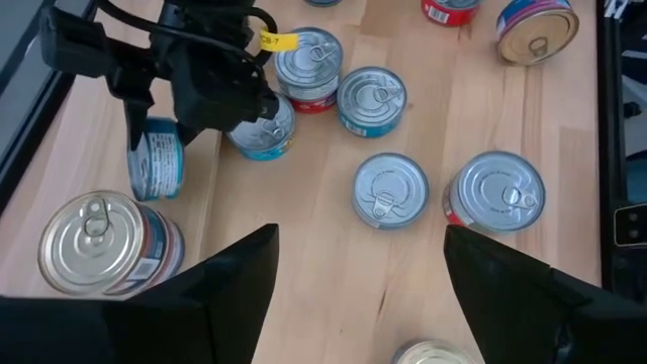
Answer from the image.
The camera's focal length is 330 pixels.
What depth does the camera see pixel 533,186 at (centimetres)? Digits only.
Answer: 32.8
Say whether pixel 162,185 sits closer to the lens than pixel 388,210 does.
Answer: yes
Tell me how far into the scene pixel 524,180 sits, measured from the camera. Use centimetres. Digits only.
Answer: 33.0
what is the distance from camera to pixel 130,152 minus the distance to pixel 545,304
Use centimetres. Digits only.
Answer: 23.8
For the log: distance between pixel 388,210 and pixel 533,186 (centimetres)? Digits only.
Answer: 14.6
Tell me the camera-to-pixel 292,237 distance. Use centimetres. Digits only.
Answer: 38.5
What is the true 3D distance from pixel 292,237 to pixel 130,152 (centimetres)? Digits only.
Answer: 18.8
